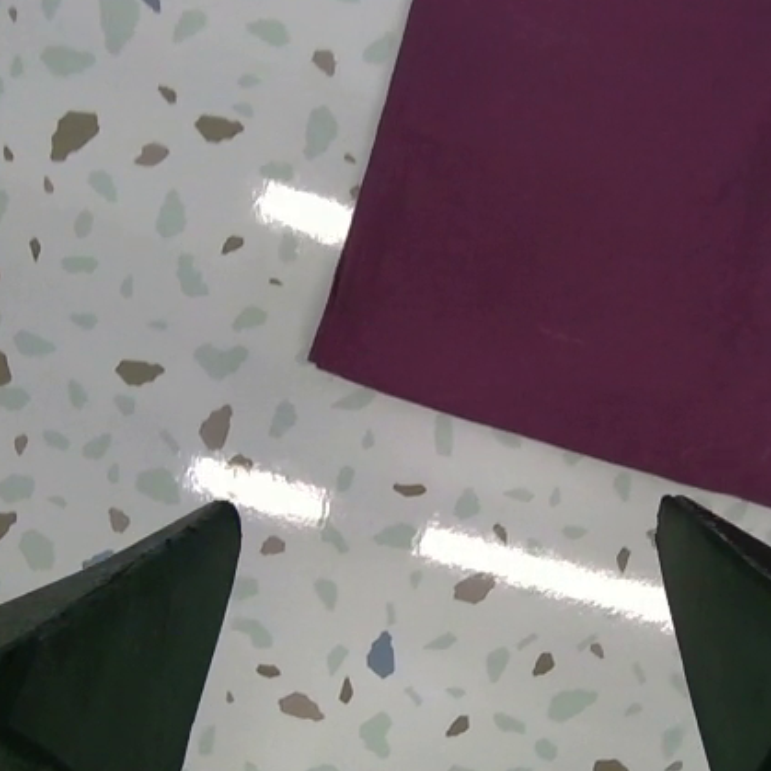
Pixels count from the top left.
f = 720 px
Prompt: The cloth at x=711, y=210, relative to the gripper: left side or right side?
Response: Right

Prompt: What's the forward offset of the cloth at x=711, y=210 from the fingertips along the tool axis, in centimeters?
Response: Around 18.2 cm

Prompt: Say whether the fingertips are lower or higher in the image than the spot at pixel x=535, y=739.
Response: Higher

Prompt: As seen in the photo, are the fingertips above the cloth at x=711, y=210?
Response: No

